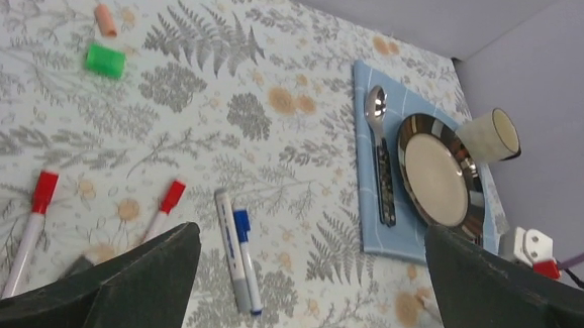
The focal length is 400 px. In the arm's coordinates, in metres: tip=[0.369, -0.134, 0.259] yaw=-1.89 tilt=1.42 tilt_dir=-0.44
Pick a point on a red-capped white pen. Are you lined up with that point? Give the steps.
Red-capped white pen: pixel (47, 179)
Where the gripper would land if lowered straight down: (128, 319)
Error right in the picture ≈ -0.085 m
Error up in the picture ≈ 0.091 m
Picture right, in the arm's axes = (cos(yaw), sin(yaw)) = (cos(-1.89), sin(-1.89)) = (-0.314, -0.949)
Picture up, in the arm's axes = (-sin(yaw), cos(yaw)) = (0.949, -0.314)
Move = error right × picture right + error up × picture up = -0.085 × (-0.314, -0.949) + 0.091 × (0.949, -0.314) = (0.113, 0.052) m
New position = tip + move = (0.369, -0.134) + (0.113, 0.052) = (0.482, -0.082) m
Length of the move = √(0.113² + 0.052²) = 0.124 m
Lined up (within 0.02 m)? 0.124 ≥ 0.02, so no
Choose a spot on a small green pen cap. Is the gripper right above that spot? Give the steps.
Small green pen cap: pixel (106, 61)
Where the gripper would land if lowered straight down: (128, 319)
Error right in the picture ≈ -0.076 m
Error up in the picture ≈ 0.216 m
Picture right, in the arm's axes = (cos(yaw), sin(yaw)) = (cos(-1.89), sin(-1.89)) = (-0.314, -0.949)
Picture up, in the arm's axes = (-sin(yaw), cos(yaw)) = (0.949, -0.314)
Move = error right × picture right + error up × picture up = -0.076 × (-0.314, -0.949) + 0.216 × (0.949, -0.314) = (0.229, 0.004) m
New position = tip + move = (0.369, -0.134) + (0.229, 0.004) = (0.598, -0.130) m
Length of the move = √(0.229² + 0.004²) = 0.229 m
Lined up (within 0.02 m)? 0.229 ≥ 0.02, so no
